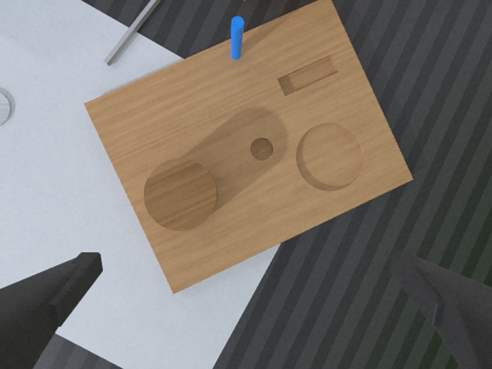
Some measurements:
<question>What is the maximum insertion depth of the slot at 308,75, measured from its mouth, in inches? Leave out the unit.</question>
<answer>0.2</answer>
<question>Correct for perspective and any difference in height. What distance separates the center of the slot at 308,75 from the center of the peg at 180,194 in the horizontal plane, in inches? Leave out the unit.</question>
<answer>4.7</answer>
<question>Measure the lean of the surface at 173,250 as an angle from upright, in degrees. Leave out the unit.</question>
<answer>90</answer>
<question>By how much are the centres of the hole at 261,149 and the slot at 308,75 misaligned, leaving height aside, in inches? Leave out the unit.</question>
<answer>2.4</answer>
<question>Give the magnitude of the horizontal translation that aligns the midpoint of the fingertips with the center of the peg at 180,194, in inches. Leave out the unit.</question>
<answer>1.7</answer>
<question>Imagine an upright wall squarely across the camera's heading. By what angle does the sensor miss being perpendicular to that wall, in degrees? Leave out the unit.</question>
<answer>3</answer>
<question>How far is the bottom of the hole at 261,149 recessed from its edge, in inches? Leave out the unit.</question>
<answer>0.2</answer>
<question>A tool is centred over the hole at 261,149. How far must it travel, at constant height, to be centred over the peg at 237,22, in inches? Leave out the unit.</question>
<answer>2.7</answer>
